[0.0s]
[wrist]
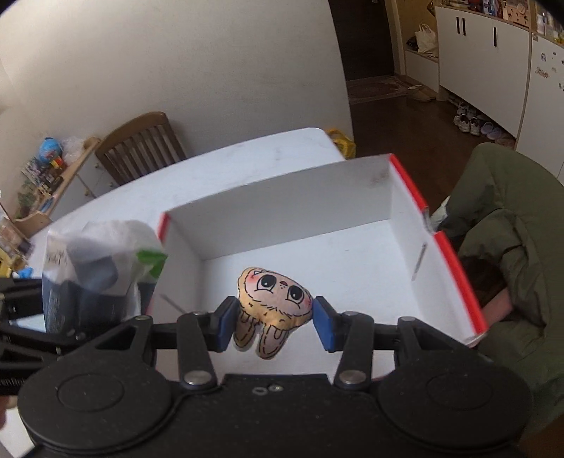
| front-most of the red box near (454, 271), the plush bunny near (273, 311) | The plush bunny |
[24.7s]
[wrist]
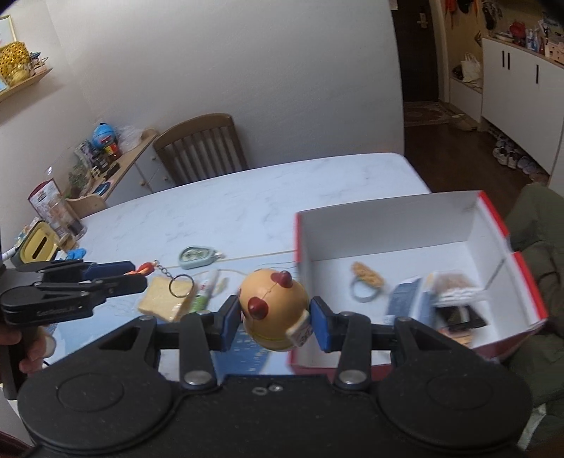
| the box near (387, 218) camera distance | 33.8 centimeters |
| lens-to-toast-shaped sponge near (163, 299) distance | 41.3 centimeters |
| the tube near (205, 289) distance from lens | 41.6 centimeters |
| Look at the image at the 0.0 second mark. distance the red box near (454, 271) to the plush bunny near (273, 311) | 13.6 centimeters |
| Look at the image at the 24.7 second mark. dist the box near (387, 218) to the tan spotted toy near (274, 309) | 27.0 centimeters |
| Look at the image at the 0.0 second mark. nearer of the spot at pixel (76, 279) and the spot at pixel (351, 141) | The spot at pixel (76, 279) |
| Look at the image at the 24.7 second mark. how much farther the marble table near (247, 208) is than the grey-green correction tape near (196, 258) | 8.2 centimeters |
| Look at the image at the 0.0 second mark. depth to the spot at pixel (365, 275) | 29.0 centimeters |
